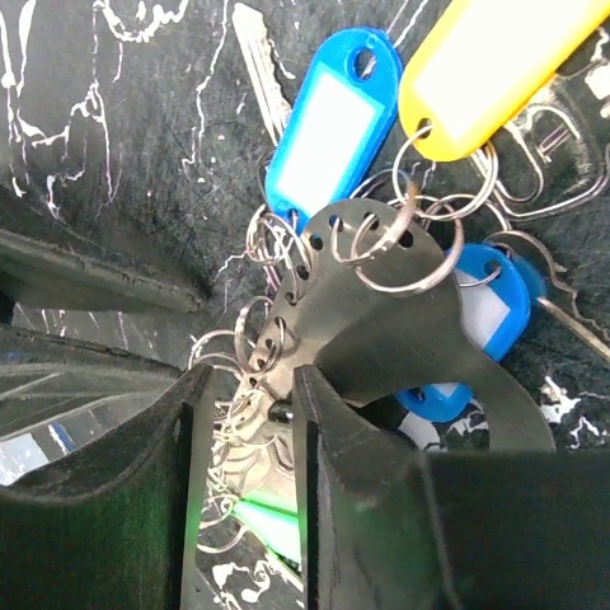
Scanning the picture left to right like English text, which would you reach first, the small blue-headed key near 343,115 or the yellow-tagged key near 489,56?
the small blue-headed key

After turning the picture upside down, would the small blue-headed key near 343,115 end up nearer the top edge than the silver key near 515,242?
no

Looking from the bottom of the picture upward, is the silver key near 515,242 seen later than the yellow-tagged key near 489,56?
no

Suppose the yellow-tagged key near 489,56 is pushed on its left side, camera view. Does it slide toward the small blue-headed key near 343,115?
no

